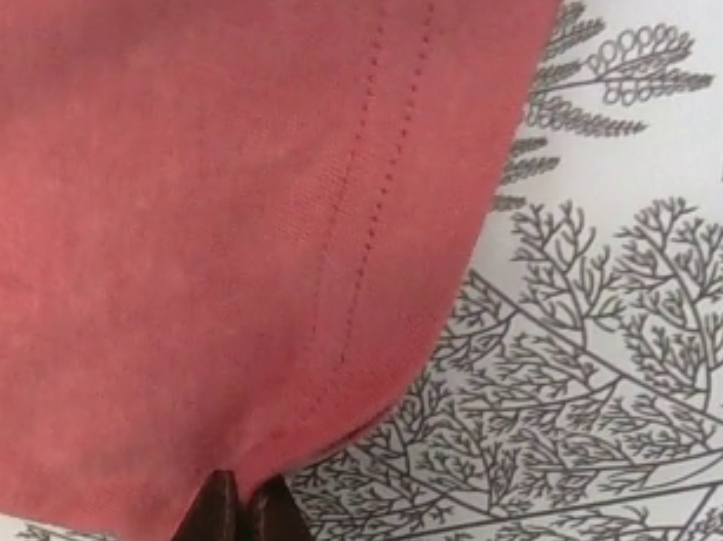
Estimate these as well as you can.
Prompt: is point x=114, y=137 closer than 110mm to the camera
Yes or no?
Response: No

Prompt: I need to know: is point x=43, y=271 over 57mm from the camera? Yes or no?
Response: Yes

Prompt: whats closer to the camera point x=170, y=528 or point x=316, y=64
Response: Pretty sure it's point x=316, y=64.

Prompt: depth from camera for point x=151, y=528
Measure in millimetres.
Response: The camera is 156mm from point x=151, y=528.

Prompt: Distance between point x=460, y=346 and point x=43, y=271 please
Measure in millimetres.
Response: approx 66mm

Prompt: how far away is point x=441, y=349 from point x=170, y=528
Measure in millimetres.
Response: Around 57mm.

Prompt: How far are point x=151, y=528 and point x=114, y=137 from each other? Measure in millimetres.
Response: About 67mm, straight-line.

